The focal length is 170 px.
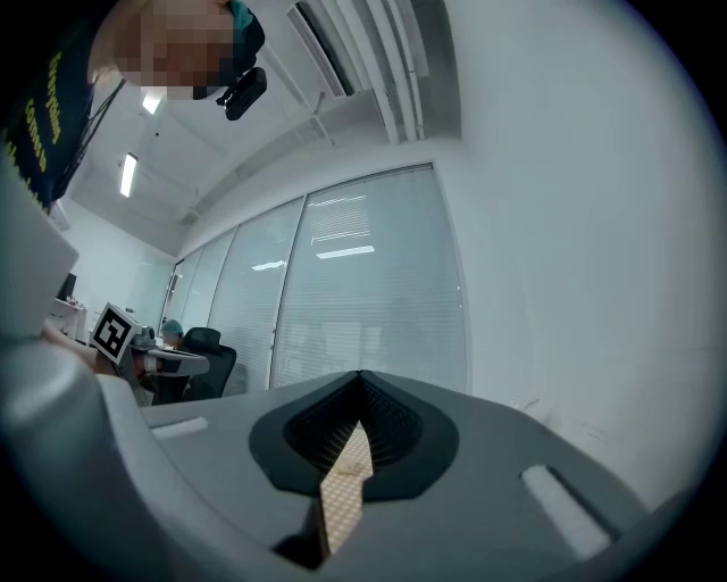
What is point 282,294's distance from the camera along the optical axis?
3.695 ft

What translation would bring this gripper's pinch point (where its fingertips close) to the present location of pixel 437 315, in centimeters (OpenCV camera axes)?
(35.5, 6.8, 65.4)

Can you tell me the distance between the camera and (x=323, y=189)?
136.8cm

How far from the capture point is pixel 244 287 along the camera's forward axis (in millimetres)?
1327

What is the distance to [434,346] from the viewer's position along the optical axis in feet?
2.38

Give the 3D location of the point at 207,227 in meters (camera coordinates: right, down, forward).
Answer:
(-2.805, -1.108, 2.365)

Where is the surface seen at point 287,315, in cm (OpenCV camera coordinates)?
(-49.0, 16.9, 106.0)

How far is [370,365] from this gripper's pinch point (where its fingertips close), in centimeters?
75.8

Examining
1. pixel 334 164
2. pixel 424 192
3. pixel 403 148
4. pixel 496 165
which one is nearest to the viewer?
pixel 496 165

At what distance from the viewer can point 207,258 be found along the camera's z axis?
6.270 ft

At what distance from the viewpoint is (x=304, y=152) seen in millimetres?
1820

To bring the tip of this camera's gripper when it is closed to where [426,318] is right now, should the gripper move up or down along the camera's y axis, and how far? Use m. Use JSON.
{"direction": "down", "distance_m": 0.085}

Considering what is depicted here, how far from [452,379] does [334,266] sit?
2.871 feet

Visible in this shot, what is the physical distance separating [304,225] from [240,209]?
1494 millimetres

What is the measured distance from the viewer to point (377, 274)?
935 mm

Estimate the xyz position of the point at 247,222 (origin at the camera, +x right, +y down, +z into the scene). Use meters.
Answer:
(-1.373, -0.795, 1.731)

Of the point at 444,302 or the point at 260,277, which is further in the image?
the point at 260,277

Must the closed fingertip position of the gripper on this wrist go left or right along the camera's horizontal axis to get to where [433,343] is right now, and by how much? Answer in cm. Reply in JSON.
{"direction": "right", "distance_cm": 32.4}

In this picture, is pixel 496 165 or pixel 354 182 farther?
pixel 354 182

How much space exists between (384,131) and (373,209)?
1.16 metres

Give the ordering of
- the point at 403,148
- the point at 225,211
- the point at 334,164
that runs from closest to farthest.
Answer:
the point at 403,148
the point at 334,164
the point at 225,211

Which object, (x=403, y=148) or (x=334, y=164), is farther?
(x=334, y=164)

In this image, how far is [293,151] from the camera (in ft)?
6.52

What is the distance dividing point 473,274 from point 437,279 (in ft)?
0.56

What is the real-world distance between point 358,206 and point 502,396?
4.452 feet

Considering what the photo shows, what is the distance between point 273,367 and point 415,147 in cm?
199.0

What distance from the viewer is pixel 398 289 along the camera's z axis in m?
0.87
